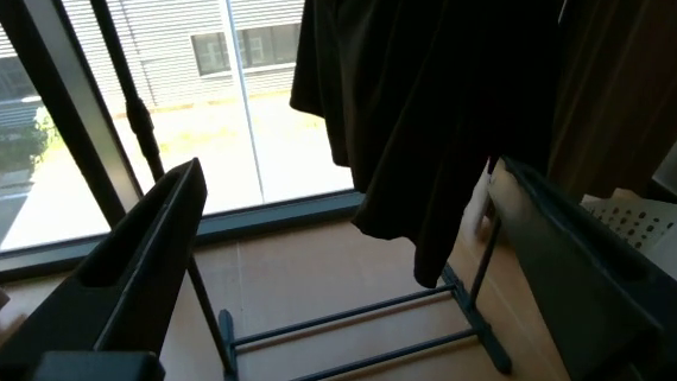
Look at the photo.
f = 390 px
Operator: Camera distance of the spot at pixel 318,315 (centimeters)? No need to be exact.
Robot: 128 cm
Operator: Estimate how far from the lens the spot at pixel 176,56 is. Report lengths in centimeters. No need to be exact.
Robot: 117 cm
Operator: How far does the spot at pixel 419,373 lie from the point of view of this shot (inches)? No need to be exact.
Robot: 45 in
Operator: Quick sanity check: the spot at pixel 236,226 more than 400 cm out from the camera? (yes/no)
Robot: no
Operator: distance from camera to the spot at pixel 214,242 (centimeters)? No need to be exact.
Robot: 154 cm
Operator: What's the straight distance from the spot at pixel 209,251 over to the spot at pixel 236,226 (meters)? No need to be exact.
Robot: 0.15 m
